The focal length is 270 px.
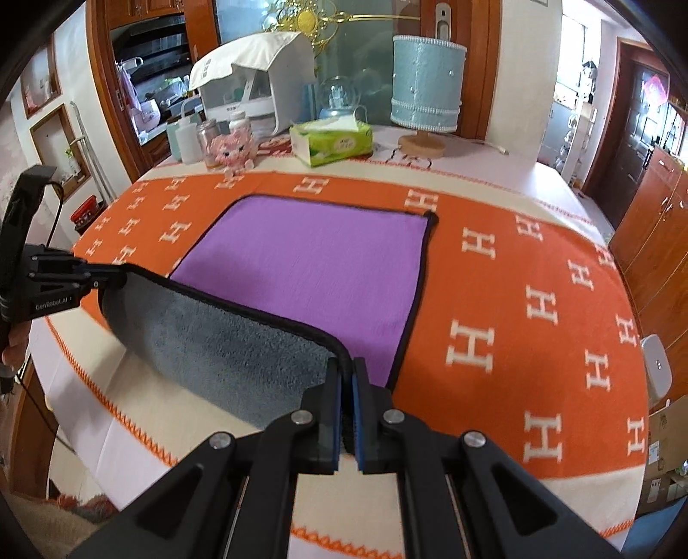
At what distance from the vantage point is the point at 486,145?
52.8cm

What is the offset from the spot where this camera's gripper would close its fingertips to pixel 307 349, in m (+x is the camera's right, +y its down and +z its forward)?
(-0.022, -0.006, 0.016)

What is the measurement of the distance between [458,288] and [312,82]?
0.690m

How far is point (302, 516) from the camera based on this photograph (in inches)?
5.60

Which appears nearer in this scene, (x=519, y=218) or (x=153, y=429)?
(x=153, y=429)

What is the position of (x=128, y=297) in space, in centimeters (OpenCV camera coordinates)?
(-21.5, 0.2, 19.6)

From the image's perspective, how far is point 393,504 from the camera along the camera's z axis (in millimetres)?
146

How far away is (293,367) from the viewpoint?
14.7 centimetres

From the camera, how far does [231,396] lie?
0.545 feet

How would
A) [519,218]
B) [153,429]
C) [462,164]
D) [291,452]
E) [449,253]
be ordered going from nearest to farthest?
[291,452] < [153,429] < [449,253] < [519,218] < [462,164]

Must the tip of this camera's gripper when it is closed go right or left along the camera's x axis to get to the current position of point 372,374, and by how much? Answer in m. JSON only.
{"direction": "right", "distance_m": 0.021}

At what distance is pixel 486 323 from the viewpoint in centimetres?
23.2

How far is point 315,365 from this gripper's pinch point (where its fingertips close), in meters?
0.022

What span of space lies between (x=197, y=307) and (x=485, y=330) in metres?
0.252

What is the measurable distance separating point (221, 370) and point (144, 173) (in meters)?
1.570

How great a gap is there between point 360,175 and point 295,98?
1.267 ft

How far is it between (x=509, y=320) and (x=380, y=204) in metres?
0.229

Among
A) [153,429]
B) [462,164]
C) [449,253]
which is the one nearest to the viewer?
[153,429]

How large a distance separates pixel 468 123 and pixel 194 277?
686 millimetres

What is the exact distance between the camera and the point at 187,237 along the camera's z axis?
339 mm

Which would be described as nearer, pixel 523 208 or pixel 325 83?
pixel 523 208

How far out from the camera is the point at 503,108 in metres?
0.436

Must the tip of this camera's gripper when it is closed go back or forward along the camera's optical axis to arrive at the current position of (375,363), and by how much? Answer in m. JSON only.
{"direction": "forward", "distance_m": 0.084}

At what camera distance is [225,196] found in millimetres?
401

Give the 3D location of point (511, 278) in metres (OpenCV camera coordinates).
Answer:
(0.196, -0.020, 0.264)

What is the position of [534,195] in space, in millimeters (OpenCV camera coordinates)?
(363, -192, 380)

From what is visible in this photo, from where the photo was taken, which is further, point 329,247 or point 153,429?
point 329,247
